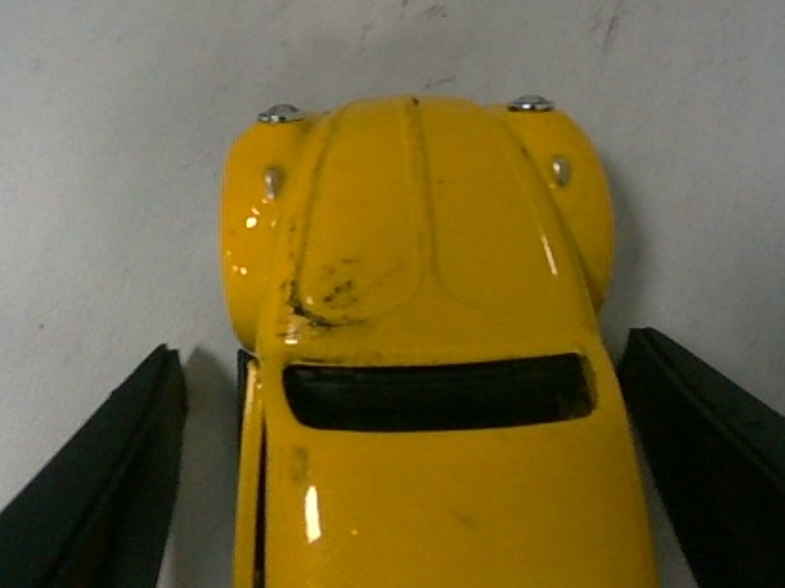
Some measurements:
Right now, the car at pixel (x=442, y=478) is 3 cm from the gripper tips.
